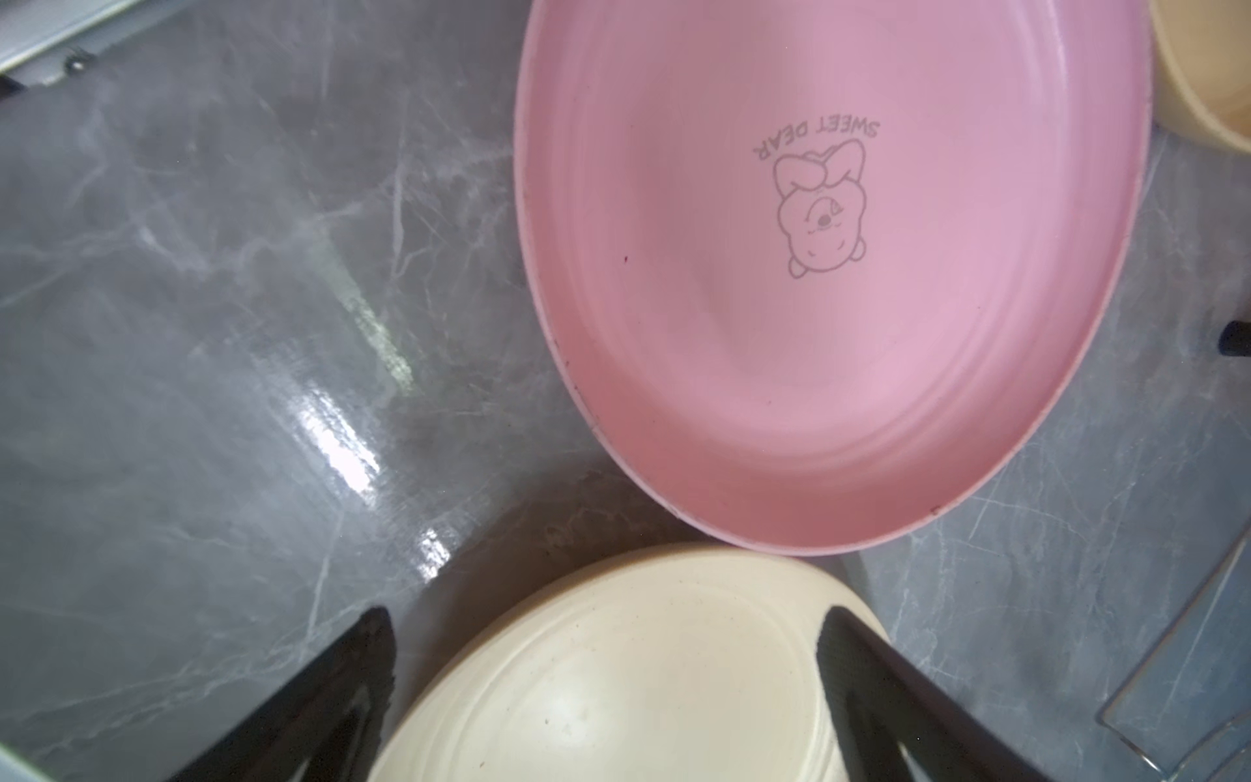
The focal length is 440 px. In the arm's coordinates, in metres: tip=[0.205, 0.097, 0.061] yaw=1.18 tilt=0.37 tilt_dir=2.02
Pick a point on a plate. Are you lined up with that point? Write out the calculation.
Plate: pixel (827, 193)
Going straight down, the gripper lands at: (564, 517)
Offset right in the picture ≈ 0.087 m
Offset up in the picture ≈ 0.098 m
Picture right, in the arm's axes = (cos(yaw), sin(yaw)) = (cos(1.18), sin(1.18)) = (0.381, 0.925)
Picture up, in the arm's axes = (-sin(yaw), cos(yaw)) = (-0.925, 0.381)
Move = offset right × picture right + offset up × picture up = 0.087 × (0.381, 0.925) + 0.098 × (-0.925, 0.381) = (-0.058, 0.118) m
New position = tip + move = (0.205, 0.097) + (-0.058, 0.118) = (0.147, 0.215) m
Length of the move = √((-0.058)² + 0.118²) = 0.131 m
Lined up (within 0.02 m)? 0.131 ≥ 0.02, so no
